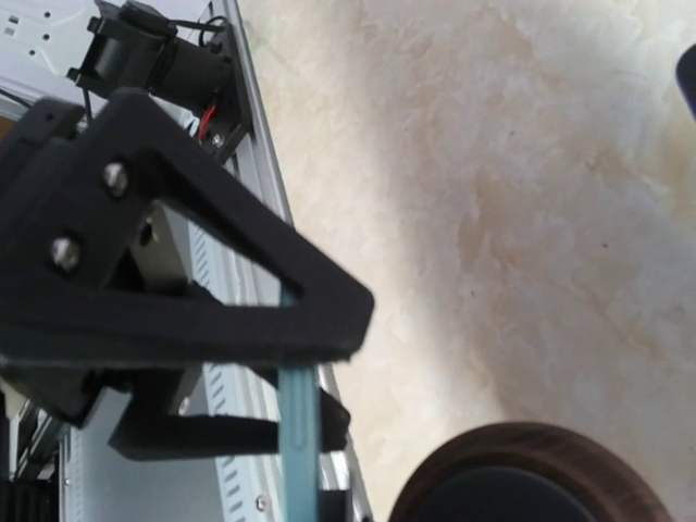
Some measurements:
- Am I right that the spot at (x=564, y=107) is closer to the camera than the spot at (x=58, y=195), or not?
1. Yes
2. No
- 2.
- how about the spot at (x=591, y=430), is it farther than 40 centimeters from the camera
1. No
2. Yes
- 1.
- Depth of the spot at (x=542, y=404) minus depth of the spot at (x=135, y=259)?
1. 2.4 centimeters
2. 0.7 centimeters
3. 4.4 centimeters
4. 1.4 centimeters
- 3.
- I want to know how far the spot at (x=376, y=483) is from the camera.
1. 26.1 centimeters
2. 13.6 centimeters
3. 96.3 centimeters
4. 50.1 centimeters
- 1.
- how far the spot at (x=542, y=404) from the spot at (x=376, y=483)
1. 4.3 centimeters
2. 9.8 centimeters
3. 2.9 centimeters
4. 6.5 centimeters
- 2.
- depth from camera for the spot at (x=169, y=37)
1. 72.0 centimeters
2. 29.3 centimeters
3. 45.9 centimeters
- 3.
